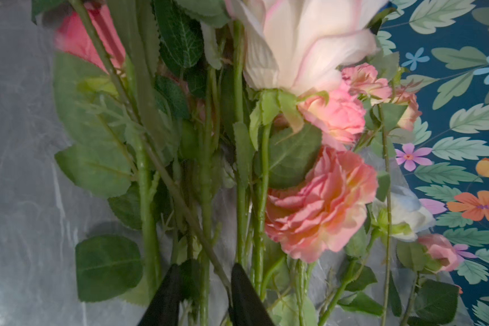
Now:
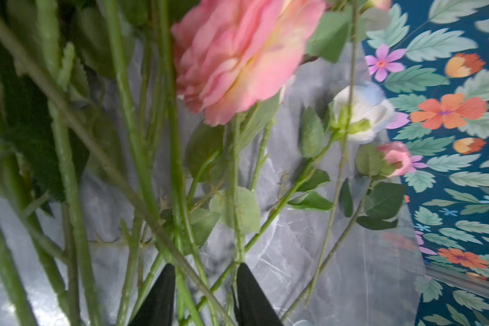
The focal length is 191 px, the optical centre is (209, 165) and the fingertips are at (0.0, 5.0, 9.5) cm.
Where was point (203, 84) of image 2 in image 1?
[295, 239]
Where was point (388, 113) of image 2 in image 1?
[427, 219]
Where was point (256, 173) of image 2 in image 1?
[308, 275]
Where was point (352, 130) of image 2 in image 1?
[393, 231]
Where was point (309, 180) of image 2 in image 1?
[356, 279]
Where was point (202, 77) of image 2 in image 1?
[294, 234]
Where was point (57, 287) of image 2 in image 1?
out of view
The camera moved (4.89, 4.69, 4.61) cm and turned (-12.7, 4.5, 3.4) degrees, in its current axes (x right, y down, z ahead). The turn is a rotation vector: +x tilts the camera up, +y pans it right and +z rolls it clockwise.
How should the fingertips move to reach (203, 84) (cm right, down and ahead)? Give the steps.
In image 1: (295, 239)
Lens distortion: small, but non-square pixels can throw off triangulation
Estimated depth ≈ 8.6 cm
Right of the camera ≈ -0.2 cm
Down from the camera ≈ -3.4 cm
Offset = (right, down, depth) - fingertips = (-0.2, -3.4, 8.6) - (0.0, 5.0, 9.5) = (-0.2, -8.4, -0.9) cm
Is that point where the fingertips would close? no
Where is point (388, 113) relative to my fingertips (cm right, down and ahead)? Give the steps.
In image 1: (427, 219)
Lens distortion: small, but non-square pixels can throw off triangulation
Estimated depth ≈ 21.3 cm
Right of the camera ≈ 20.1 cm
Down from the camera ≈ -5.5 cm
Offset = (right, down, depth) - fingertips = (20.1, -5.5, 21.3) - (0.0, 5.0, 9.5) = (20.1, -10.5, 11.8) cm
Is that point where the fingertips would close? no
